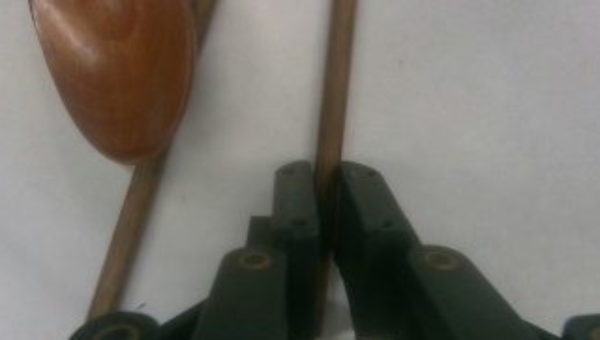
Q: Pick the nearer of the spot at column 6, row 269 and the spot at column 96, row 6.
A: The spot at column 96, row 6
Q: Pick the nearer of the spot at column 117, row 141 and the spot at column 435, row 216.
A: The spot at column 117, row 141
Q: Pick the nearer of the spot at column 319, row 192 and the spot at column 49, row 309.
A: The spot at column 319, row 192
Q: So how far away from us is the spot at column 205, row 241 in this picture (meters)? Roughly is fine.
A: 0.11 metres
